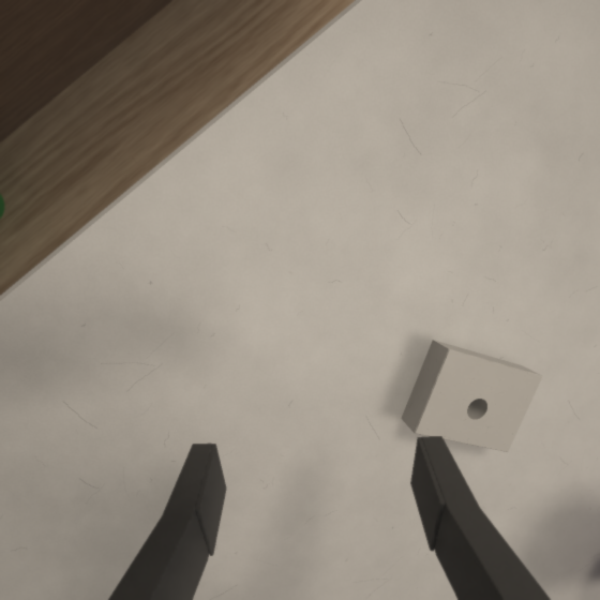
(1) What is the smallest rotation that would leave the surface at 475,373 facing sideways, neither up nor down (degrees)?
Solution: 90
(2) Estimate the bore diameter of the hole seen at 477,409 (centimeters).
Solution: 1.3
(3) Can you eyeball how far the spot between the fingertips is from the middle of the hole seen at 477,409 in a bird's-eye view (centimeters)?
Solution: 10.5
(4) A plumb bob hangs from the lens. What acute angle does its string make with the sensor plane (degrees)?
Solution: 73
